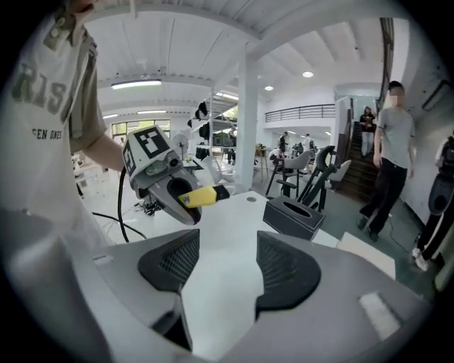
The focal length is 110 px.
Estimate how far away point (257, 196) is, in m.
0.644
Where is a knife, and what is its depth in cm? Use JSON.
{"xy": [201, 196], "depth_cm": 15.0}
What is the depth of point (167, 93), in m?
2.790
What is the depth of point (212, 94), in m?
1.326
